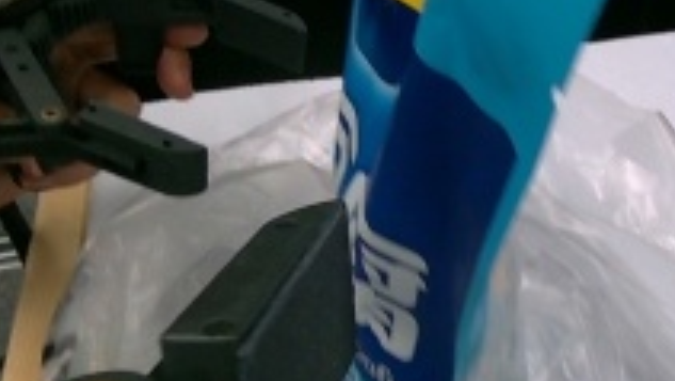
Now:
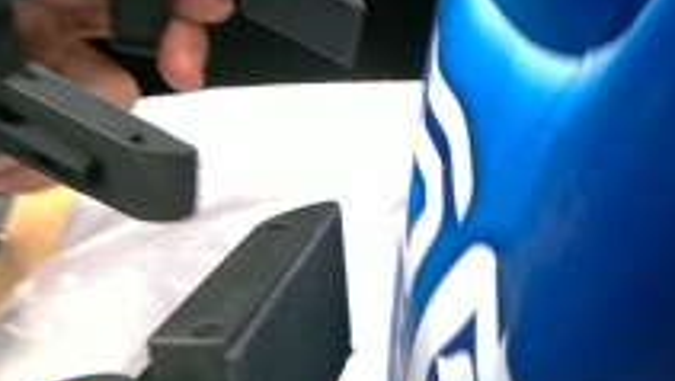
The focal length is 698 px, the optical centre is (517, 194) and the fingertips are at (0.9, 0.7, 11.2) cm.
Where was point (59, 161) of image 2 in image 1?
[118, 162]
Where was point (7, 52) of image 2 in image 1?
[62, 89]
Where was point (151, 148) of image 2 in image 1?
[176, 149]
